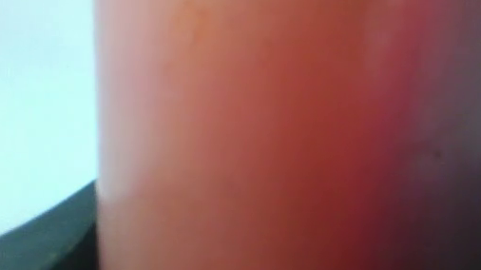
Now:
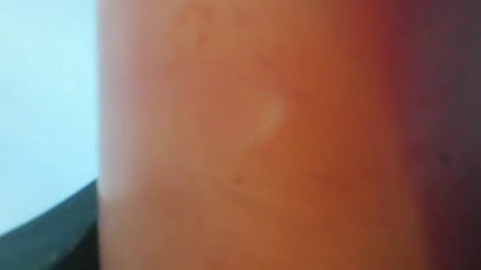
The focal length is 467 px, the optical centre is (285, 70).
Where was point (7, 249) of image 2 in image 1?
on the gripper
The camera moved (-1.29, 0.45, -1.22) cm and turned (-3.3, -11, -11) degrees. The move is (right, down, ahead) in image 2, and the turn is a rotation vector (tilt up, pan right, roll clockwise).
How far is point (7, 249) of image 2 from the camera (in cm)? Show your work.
Same point in image 1: it moves with the camera, so can't triangulate
Estimated depth ≈ 7.2 cm
